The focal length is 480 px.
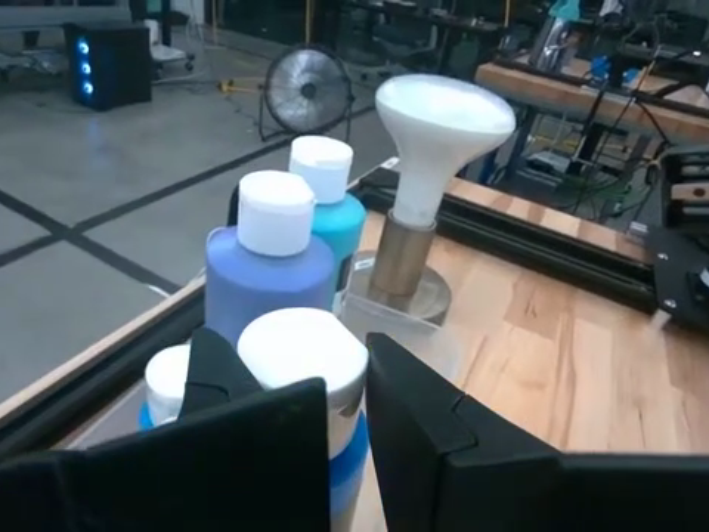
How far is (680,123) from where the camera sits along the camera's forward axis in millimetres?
1396

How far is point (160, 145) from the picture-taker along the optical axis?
267.5 centimetres

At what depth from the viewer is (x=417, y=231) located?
13.82 inches

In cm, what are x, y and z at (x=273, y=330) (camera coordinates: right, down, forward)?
(-1.6, 1.3, 9.5)

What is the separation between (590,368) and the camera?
37.8 cm

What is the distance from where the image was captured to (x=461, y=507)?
0.054m

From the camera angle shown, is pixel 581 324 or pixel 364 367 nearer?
pixel 364 367

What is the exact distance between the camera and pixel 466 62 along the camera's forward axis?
3.931 m

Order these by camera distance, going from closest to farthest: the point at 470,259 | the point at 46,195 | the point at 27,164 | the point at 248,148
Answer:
the point at 470,259
the point at 46,195
the point at 27,164
the point at 248,148

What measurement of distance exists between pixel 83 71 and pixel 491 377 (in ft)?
10.850

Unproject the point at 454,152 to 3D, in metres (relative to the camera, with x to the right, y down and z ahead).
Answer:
(0.062, -0.071, 0.306)

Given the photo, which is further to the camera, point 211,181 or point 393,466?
point 211,181

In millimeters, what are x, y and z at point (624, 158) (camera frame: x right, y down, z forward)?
(1575, -627, 2879)

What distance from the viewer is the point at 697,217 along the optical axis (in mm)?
327

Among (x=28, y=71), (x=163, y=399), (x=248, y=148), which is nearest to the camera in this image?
(x=163, y=399)

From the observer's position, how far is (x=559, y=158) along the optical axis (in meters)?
2.854

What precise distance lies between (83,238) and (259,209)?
1945mm

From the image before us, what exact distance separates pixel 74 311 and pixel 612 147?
299.9cm

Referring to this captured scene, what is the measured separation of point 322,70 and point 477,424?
3.091 m

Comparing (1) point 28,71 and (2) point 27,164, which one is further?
(1) point 28,71

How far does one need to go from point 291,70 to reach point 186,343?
2.847 meters

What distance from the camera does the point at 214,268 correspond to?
0.549 feet

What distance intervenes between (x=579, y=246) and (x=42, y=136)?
286.4cm
